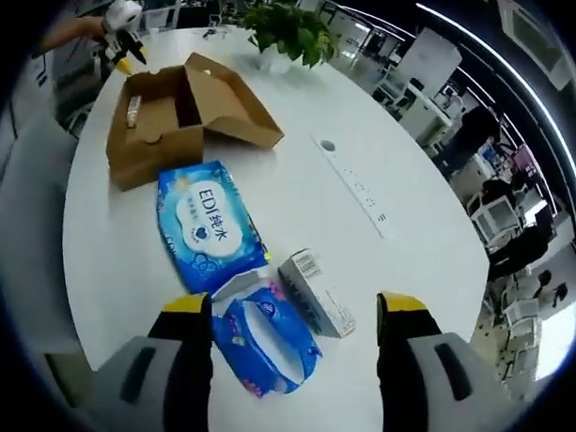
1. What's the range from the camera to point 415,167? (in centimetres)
Somewhere near 58.2 cm.
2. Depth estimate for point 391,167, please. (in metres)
I'd estimate 0.512 m.
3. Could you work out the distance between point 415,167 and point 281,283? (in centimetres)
It's about 61.9 cm.
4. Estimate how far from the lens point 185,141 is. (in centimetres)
Point 185,141 sits about 24.6 cm away.
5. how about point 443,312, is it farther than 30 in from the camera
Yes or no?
No.
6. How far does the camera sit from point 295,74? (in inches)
Roughly 26.2 in.
